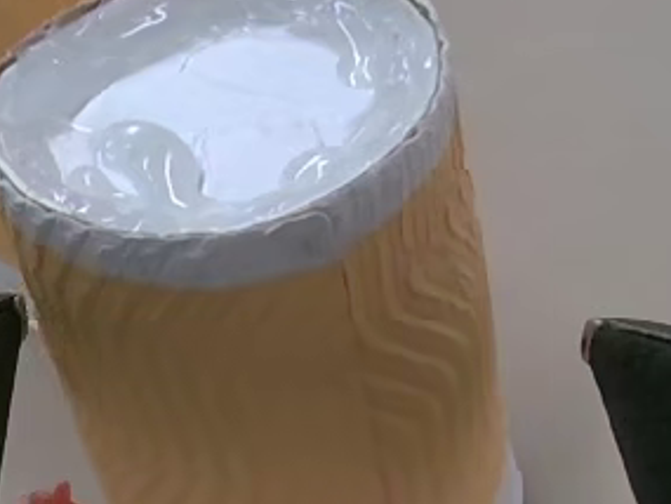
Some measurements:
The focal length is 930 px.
Guess how far the spot at pixel (330, 387) is from the lens. I need it in cm. Tell me briefly. Approximately 10.3 centimetres.
Distance of the spot at pixel (137, 189) from the lens in cm? Tell me briefly. 9.5 centimetres or so.
Estimate how far the spot at pixel (356, 5) lies from the spot at pixel (137, 189) in the physical scene. I need it in cm. Answer in a sentence. They're about 3.7 centimetres apart.
the depth at the spot at pixel (356, 5) in cm? Answer in a sentence. I'd say 11.3 centimetres.
How far into the scene is the spot at pixel (342, 458), counting from the camera in cm? Answer in a sentence. It's 10.9 centimetres away.
the depth at the spot at pixel (436, 297) in cm? Tell me briefly. Approximately 10.6 centimetres.
